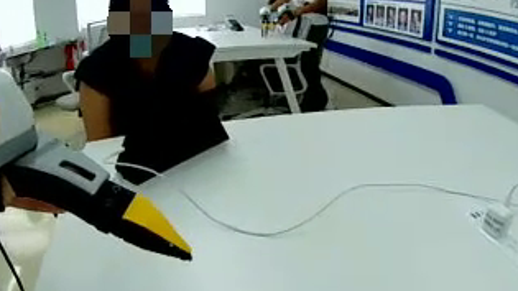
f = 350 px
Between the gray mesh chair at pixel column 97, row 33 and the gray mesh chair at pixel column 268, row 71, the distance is 250.6 cm.
